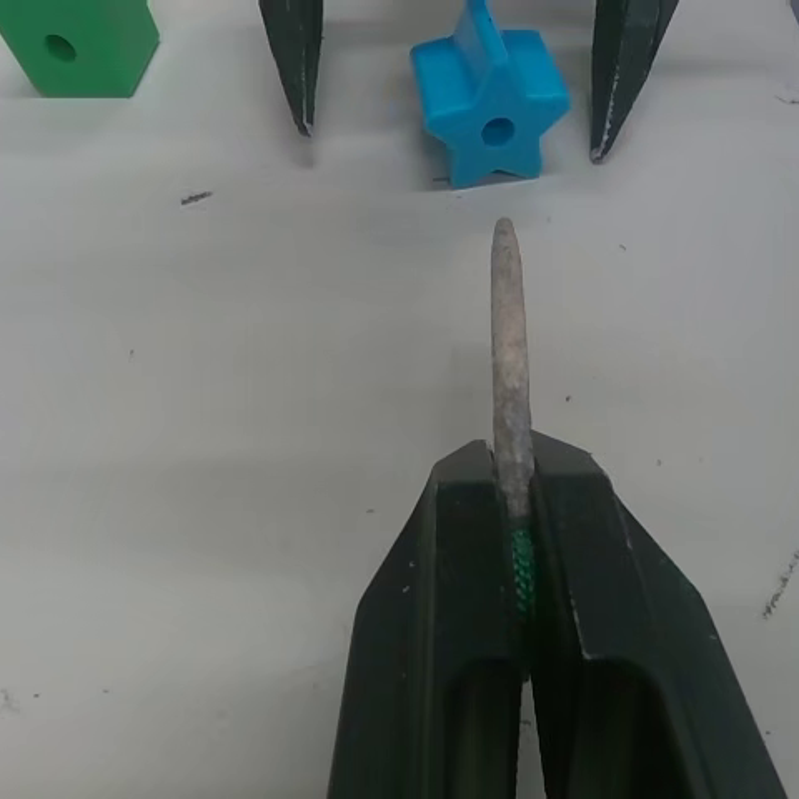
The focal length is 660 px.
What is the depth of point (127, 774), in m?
0.097
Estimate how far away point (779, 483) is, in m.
0.117
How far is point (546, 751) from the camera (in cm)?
6.9
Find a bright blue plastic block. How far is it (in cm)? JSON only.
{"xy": [491, 84], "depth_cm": 14.0}
